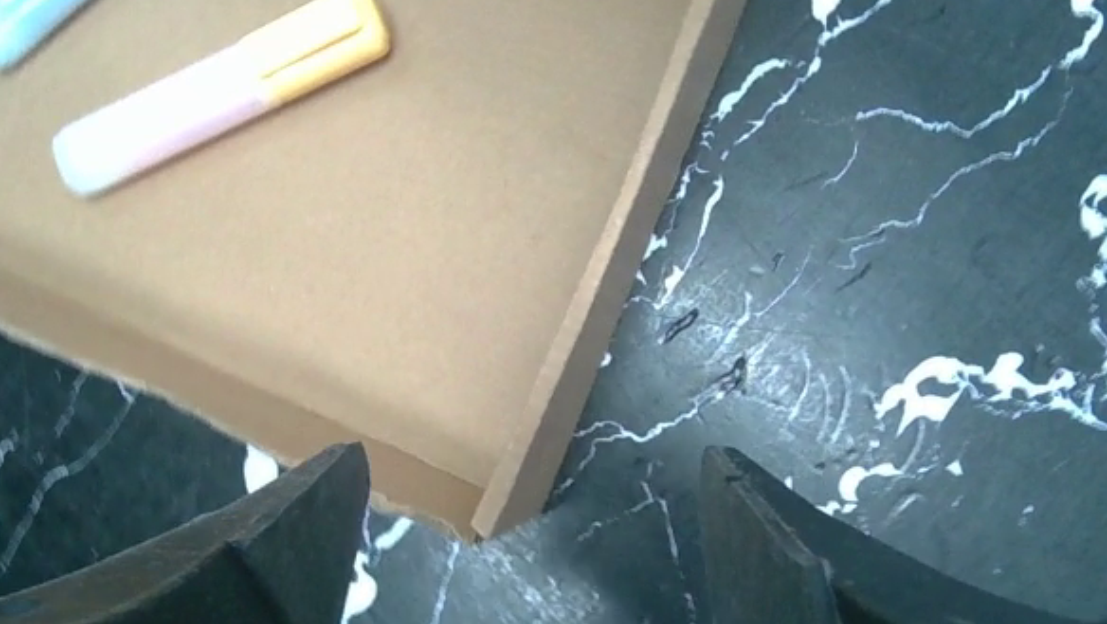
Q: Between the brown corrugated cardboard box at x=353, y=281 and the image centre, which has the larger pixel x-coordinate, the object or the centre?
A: The centre.
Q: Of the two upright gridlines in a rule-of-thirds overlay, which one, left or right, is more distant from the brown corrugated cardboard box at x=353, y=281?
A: Right.
